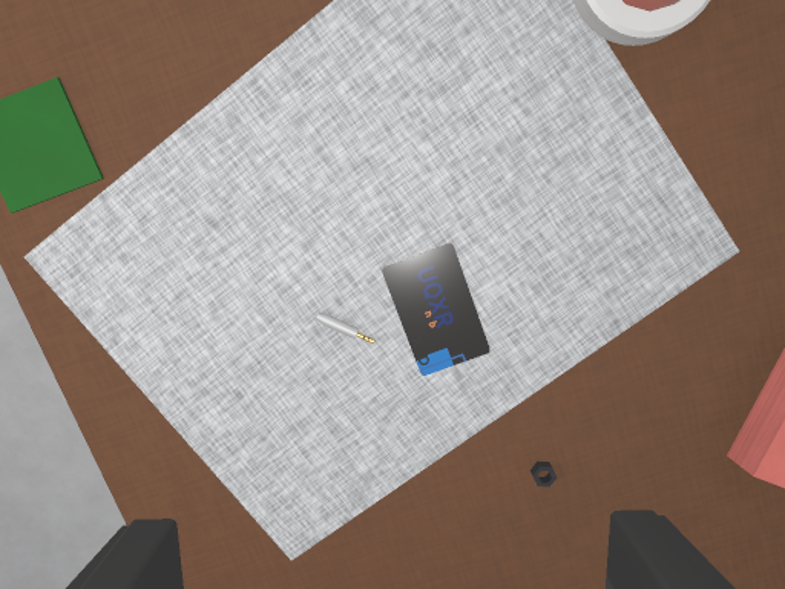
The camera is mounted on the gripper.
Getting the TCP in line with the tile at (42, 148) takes 9.3 in to the left and 4.0 in up.
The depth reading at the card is 15.0 in.
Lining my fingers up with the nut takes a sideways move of 4.7 in to the right.
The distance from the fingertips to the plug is 10.8 in.
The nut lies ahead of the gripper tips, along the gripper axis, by 10.8 in.
